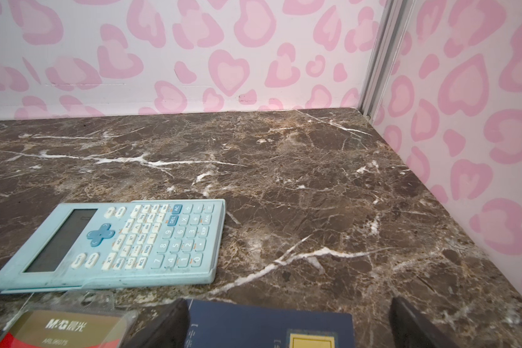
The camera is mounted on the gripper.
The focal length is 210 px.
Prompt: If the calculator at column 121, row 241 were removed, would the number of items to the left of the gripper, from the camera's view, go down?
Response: Yes.

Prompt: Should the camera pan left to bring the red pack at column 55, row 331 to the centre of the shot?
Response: Yes.

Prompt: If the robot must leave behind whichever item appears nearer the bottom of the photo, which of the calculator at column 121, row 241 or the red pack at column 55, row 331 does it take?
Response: The calculator.

